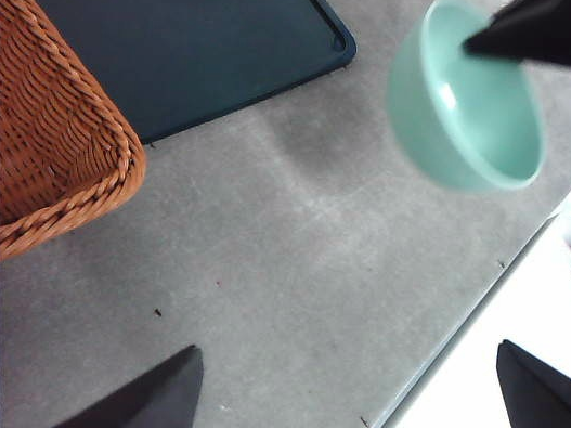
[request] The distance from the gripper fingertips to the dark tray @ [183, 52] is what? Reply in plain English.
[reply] My estimate: 35.1cm.
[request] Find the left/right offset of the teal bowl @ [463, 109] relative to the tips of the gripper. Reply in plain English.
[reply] That's 8.4cm right.
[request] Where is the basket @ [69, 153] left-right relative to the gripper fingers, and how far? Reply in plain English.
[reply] That's 16.8cm left.
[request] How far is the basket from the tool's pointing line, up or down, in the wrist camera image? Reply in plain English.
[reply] Nudge it 1.5cm up.
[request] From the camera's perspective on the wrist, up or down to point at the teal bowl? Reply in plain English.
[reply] Move up in the image.
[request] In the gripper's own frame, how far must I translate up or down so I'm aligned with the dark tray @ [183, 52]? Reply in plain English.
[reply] Move 7.2cm up.
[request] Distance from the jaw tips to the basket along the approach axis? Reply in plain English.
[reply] Close to 18.8cm.
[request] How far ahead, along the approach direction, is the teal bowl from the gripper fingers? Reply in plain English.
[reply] Around 28.2cm to go.
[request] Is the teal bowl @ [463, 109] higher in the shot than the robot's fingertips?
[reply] Yes.
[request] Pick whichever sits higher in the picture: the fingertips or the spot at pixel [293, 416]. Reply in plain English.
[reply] The fingertips are higher in the picture.
